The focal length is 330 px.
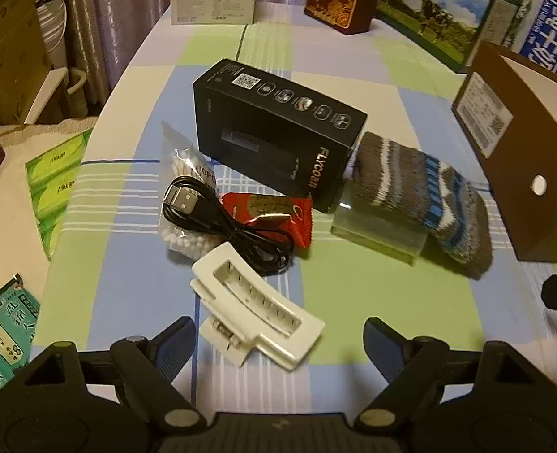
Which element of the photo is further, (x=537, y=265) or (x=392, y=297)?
(x=537, y=265)

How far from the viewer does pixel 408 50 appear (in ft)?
1.640

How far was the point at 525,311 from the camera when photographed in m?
0.239

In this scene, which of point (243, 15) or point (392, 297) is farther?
point (243, 15)

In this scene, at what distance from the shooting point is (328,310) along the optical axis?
0.225 m

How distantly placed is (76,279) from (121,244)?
0.147ft

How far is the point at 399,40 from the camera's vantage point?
52.3cm

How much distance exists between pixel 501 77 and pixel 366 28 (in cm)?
30.1

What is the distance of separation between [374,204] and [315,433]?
0.191 metres

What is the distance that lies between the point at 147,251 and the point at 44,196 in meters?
0.375

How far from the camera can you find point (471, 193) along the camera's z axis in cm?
26.8

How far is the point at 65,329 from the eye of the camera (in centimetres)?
18.9

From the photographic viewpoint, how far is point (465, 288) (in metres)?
0.247

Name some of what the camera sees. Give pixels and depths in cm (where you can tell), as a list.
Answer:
- red packet [272, 214]: 23.3 cm
- coiled black cable [227, 220]
- white clip [256, 311]: 19.5 cm
- black box [276, 135]: 23.4 cm
- clear plastic case [378, 229]
- grey-and-blue knit sock [423, 198]: 22.6 cm

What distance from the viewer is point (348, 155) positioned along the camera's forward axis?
21.8 centimetres

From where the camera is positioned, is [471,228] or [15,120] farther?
[15,120]

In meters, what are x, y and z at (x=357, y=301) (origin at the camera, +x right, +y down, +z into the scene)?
(0.056, 0.053, 0.231)

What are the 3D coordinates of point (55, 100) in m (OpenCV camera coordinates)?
(-0.806, -0.467, 0.955)
